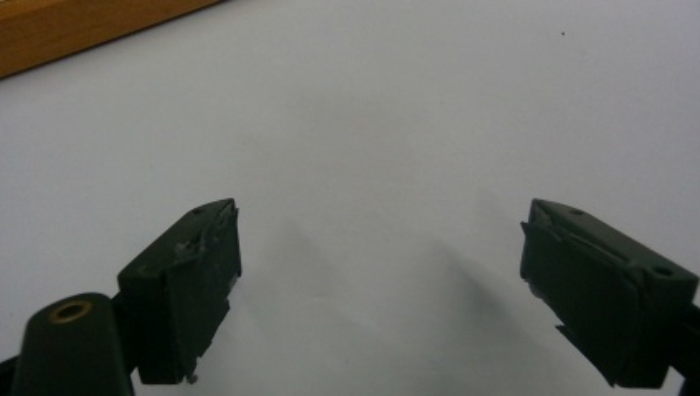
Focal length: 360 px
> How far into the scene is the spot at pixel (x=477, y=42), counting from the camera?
0.176 m
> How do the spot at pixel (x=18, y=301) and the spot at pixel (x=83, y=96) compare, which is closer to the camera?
the spot at pixel (x=18, y=301)
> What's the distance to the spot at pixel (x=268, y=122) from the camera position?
0.139 m
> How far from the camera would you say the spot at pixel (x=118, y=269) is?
0.108 m
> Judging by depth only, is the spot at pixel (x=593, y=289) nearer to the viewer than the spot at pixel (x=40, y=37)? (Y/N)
Y
